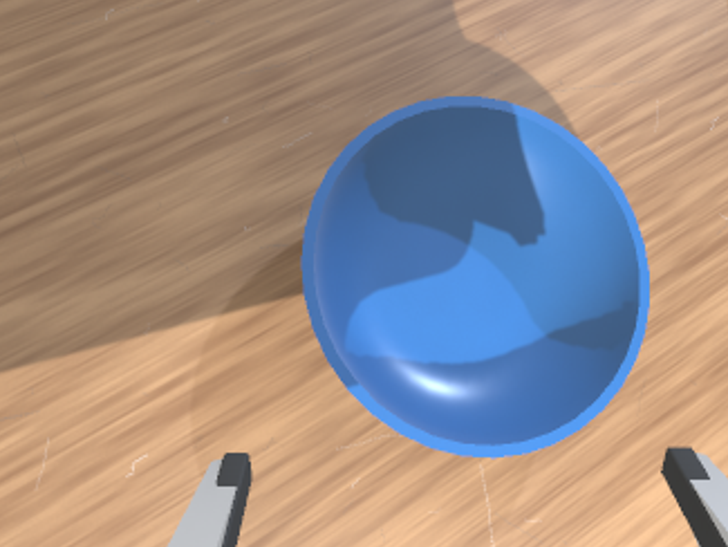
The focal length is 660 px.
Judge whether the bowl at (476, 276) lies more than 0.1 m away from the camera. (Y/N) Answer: Y.
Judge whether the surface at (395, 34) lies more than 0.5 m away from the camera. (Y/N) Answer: N.
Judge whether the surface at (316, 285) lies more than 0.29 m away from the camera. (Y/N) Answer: N.
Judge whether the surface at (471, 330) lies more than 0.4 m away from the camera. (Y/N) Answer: N.
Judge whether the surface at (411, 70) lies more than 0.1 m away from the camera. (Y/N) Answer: Y.
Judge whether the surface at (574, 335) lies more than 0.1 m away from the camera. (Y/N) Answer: Y.
